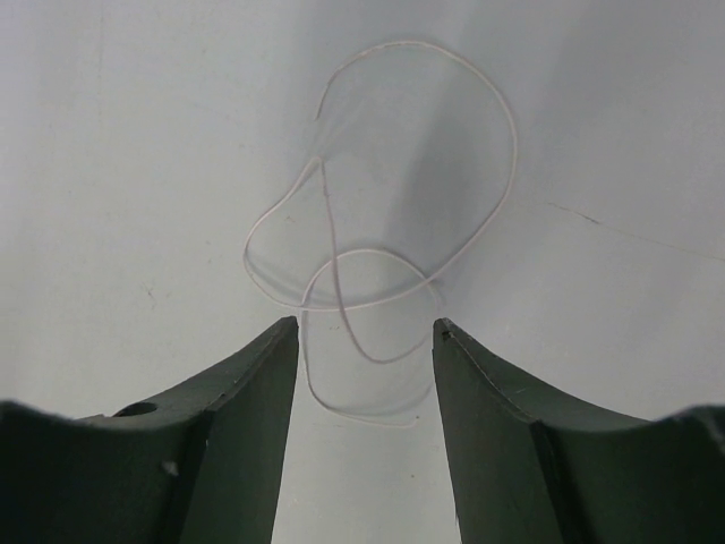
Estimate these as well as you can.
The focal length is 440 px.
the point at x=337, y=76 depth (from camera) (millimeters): 227
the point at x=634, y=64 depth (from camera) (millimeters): 197
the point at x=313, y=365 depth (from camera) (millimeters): 263
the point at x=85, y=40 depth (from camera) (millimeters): 253
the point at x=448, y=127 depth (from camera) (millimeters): 220
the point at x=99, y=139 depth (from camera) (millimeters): 264
